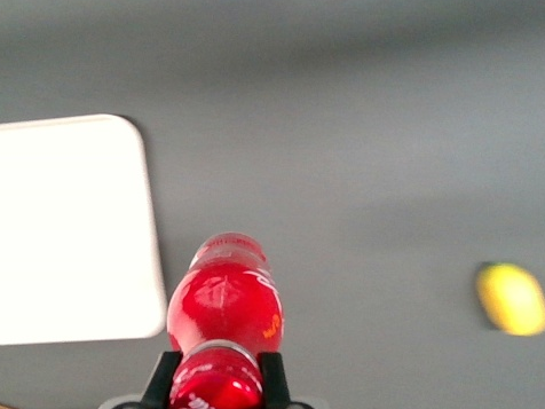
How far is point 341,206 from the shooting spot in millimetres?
501

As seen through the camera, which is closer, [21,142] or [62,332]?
[21,142]

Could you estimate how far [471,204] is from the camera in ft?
1.65

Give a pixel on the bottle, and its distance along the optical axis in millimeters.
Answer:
(224, 308), 160 millimeters

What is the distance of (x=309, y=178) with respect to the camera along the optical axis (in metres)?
0.49

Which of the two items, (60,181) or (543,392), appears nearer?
(60,181)

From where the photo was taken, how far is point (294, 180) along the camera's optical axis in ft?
1.62

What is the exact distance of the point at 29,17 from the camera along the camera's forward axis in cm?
45.2

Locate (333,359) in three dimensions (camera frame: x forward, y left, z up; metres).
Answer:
(0.538, -0.075, -0.190)

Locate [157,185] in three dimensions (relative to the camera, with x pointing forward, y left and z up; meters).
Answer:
(0.491, 0.130, 0.022)

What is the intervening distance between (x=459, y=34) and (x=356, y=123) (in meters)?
0.13

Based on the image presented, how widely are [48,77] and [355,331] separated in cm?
45.2

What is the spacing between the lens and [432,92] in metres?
0.48

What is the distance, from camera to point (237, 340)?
0.15m

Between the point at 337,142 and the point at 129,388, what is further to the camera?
the point at 129,388

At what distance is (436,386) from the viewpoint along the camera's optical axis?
0.55m

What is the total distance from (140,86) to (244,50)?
0.12m

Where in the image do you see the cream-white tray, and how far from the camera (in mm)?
[10,231], 495 mm

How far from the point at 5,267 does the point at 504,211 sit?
581 millimetres
